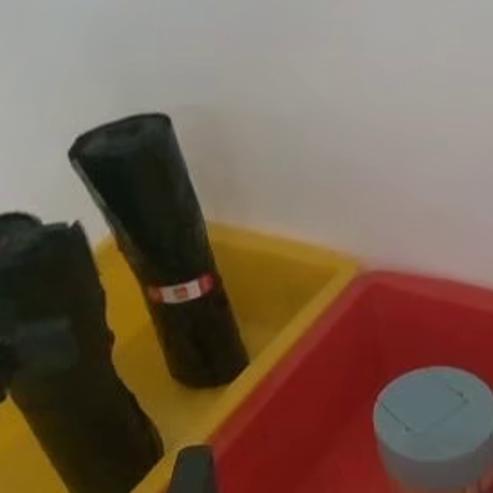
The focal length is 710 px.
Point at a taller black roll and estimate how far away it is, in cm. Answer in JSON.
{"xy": [127, 161], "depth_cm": 33.5}
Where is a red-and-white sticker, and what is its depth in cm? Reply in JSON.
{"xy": [188, 289], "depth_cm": 38.6}
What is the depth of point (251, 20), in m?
0.343
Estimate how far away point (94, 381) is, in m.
0.314
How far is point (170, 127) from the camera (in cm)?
35.2
